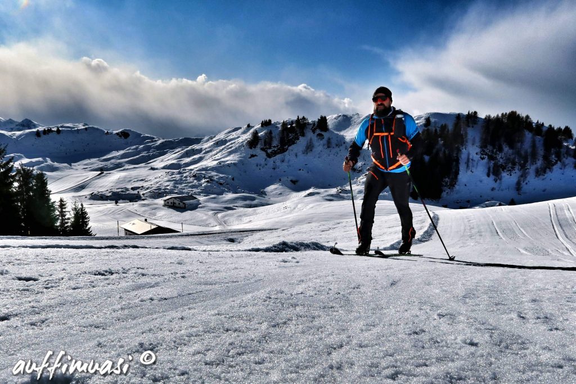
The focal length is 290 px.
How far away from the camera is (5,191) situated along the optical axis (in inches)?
901

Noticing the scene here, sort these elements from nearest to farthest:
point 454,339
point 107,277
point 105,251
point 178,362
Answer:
point 178,362
point 454,339
point 107,277
point 105,251

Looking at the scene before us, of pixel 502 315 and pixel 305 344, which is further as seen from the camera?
pixel 502 315

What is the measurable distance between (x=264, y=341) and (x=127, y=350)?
0.73 metres

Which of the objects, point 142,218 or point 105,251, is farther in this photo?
point 142,218

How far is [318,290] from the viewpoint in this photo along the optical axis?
263 cm

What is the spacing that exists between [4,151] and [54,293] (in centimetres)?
3256

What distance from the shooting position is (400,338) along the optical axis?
1759mm

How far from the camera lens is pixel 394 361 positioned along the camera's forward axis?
1.51m

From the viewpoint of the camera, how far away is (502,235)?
43.3 feet

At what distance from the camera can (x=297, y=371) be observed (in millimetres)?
1422

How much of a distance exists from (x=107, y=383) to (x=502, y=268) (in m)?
4.88

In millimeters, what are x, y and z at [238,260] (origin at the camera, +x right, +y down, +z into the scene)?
(-742, 1026, 4418)

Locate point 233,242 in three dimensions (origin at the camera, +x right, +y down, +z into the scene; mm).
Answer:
(-2165, 2019, 11695)

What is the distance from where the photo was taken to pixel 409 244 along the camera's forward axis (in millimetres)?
6922

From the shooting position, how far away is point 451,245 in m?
10.6

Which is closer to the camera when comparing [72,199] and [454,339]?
[454,339]

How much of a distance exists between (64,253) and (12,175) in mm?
30225

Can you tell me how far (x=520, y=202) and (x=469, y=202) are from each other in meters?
12.6

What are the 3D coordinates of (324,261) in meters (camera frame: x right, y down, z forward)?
(0.59, 1.10, 4.67)

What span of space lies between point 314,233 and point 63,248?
1128 cm

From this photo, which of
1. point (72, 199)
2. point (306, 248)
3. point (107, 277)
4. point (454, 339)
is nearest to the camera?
point (454, 339)

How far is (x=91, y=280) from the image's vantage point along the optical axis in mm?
2734
